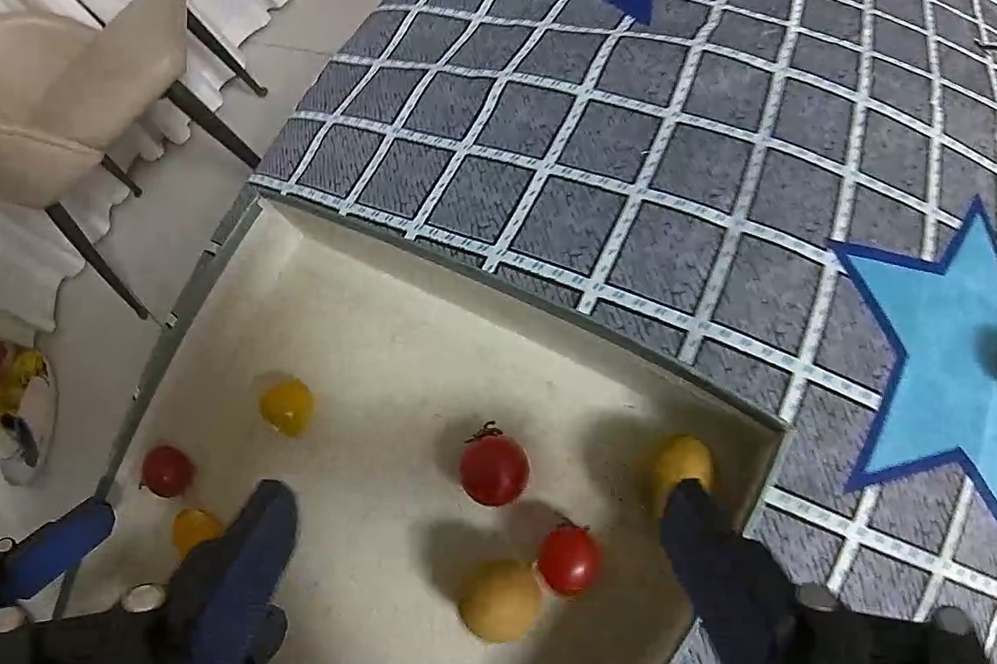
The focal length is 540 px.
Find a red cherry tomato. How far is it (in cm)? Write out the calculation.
Location: (493, 472)
Edges: (465, 445), (521, 493)
Apparent size = √((521 − 465)² + (493 − 445)²) = 74 px
Physical size ≈ 2.2 cm
Distance from the camera = focal length × physical size / apparent size = 540 × 2.2 / 74 = 16.1 cm
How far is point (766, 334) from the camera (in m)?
0.161
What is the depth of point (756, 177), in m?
0.178
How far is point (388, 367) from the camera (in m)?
0.195
